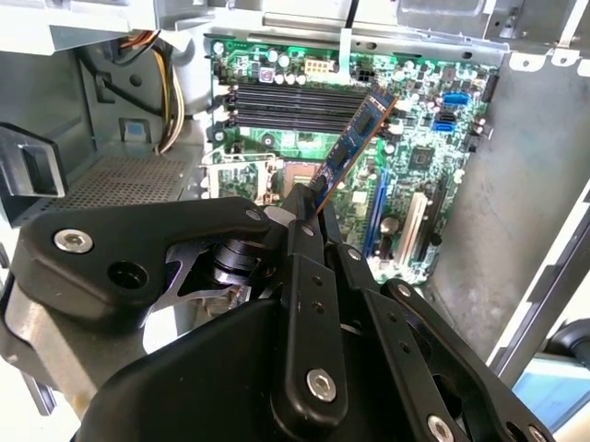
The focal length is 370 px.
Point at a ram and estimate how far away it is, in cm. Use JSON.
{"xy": [355, 138], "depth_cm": 13.7}
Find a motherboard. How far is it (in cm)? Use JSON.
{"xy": [415, 138], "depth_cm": 33.8}
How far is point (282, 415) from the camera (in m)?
0.060
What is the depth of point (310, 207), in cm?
14.3
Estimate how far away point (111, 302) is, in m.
0.064
